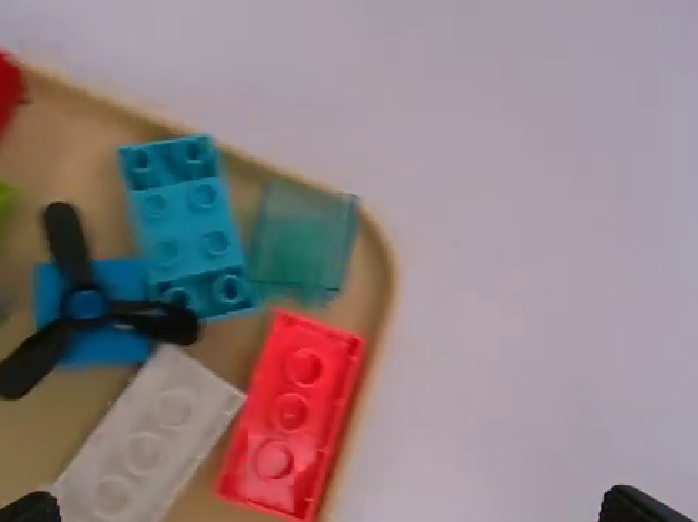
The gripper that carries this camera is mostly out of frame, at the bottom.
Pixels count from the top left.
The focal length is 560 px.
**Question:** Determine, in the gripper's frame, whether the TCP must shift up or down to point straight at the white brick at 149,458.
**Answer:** down

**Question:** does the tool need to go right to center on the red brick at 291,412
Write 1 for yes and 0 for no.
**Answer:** 0

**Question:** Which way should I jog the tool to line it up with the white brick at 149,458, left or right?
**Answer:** left

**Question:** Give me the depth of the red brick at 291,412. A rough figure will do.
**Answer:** ~0.19 m

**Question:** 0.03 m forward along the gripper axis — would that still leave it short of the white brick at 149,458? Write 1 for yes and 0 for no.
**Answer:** 1

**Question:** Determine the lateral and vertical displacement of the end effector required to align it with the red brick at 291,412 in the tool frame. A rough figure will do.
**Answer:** 0.01 m left / 0.04 m down

